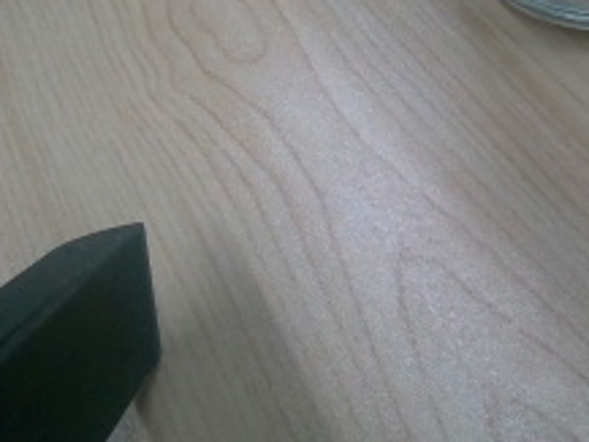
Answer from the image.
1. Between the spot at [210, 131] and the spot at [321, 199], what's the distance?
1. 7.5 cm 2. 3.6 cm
2
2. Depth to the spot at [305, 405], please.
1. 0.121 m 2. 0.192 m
1
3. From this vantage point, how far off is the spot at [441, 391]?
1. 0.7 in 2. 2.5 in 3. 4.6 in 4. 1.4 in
3
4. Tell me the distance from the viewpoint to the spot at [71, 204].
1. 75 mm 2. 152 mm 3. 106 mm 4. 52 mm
2
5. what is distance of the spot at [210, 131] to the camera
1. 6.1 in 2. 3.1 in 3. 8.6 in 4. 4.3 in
1
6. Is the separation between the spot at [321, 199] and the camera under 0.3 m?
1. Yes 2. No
1
